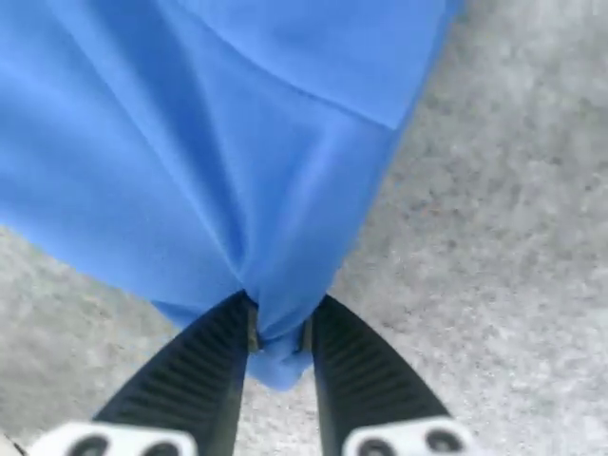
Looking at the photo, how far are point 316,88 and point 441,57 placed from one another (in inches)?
1.30

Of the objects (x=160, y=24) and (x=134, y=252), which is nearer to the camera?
(x=160, y=24)

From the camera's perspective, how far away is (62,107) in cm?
12.4

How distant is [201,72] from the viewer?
0.11 meters

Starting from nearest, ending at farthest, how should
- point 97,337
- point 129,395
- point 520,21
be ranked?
1. point 129,395
2. point 520,21
3. point 97,337

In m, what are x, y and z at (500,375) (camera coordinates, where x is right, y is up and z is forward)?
(0.071, -0.056, 0.163)

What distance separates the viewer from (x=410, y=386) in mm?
90

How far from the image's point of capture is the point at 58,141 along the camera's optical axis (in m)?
0.13

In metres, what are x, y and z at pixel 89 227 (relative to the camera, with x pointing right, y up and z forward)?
(-0.074, 0.000, 0.142)

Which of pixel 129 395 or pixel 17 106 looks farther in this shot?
pixel 17 106

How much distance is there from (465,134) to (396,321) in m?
0.07

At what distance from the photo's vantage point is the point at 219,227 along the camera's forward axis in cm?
13.3

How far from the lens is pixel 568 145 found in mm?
118

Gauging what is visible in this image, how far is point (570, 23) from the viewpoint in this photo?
0.341 feet

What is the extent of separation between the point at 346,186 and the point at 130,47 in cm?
6.8

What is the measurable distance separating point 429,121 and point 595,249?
0.219ft

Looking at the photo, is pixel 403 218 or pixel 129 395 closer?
pixel 129 395

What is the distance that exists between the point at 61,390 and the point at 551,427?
0.21 m

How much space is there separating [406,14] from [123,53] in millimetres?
73

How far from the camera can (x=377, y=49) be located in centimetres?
10.4

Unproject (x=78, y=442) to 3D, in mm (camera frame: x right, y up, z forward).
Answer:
(-38, -34, 69)

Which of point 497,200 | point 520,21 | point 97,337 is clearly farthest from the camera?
point 97,337

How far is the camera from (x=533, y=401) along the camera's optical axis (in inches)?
6.60
